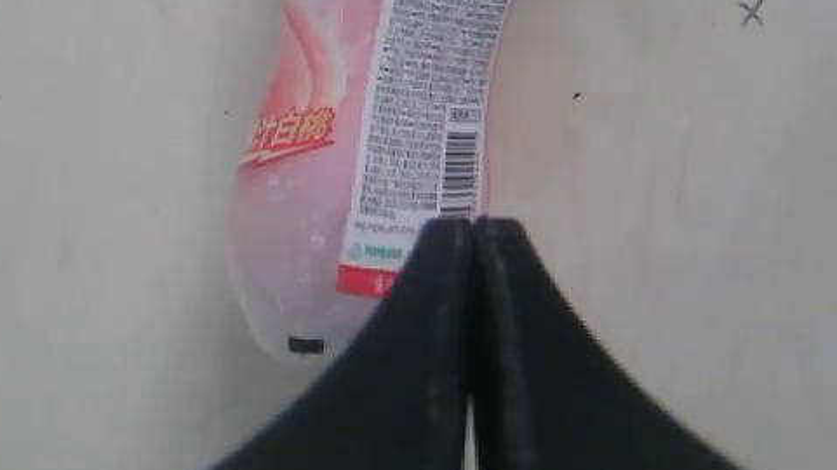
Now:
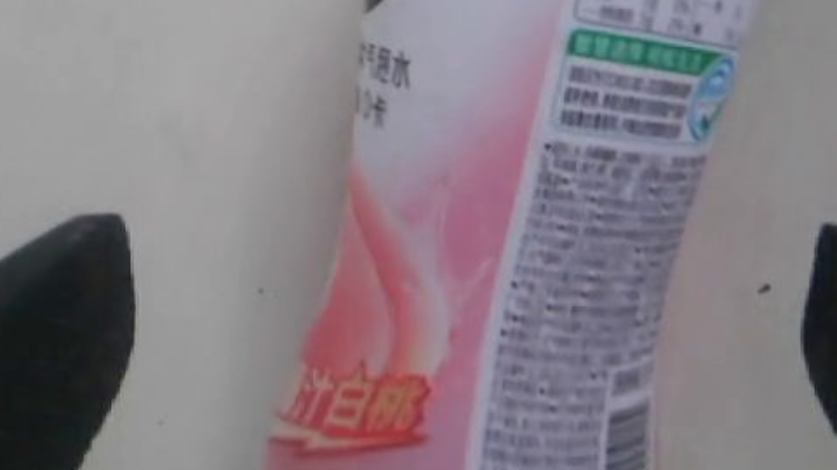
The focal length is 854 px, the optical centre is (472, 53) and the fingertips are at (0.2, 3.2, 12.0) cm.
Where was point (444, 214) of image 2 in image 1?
[342, 9]
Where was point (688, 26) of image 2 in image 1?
out of view
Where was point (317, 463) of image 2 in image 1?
[268, 167]
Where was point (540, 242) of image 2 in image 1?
[400, 23]
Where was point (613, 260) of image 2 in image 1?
[448, 36]
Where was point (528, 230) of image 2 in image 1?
[393, 15]
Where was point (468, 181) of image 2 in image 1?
out of view
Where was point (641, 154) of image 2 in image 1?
out of view
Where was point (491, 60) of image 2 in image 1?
out of view
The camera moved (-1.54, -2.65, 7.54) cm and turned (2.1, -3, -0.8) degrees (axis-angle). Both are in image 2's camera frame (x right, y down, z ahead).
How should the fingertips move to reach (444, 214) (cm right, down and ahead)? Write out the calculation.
Match in image 1: (342, 9)
Lens distortion: small
With the camera's turn undone = (342, 9) rotated by (-2.1, 3, 0.8) degrees = (388, 39)
Disparity in y = 39 - 214 = -175 px
Pixels from centre = 39 - 53 = -14 px
Depth = (focal length · move down - pixels from centre · move ahead) / disparity = (854 · (-2.65) - (-14) · 7.54) / (-175) = (-2263.1 - (-105.56)) / (-175) = -2157.54 / (-175) = 12.3 cm
Right of the camera = (x - centre x) · depth / focal length = (444 - 472) · 12.3 / 854 = -0.4 cm
Down from the camera = (y - centre y) · depth / focal length = (214 - 53) · 12.3 / 854 = 2.3 cm
From the fingertips = (right, down, depth) - fingertips = (-0.4, 2.3, 12.3) - (0.2, 3.2, 12.0) = (-0.6, -0.9, 0.3) cm
Between the fingers? maybe
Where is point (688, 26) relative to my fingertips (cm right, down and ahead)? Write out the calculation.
Match in image 1: out of view, so can't triangulate
Depth by eye ≈ 12.0 cm
Right of the camera = (x - centre x) · depth / focal length = (688 - 472) · 12.0 / 854 = 3.0 cm
Down from the camera = (y - centre y) · depth / focal length = (26 - 53) · 12.0 / 854 = -0.4 cm
From the fingertips = (right, down, depth) - fingertips = (3.0, -0.4, 12.0) - (0.2, 3.2, 12.0) = (2.8, -3.6, 0.0) cm
Between the fingers? no
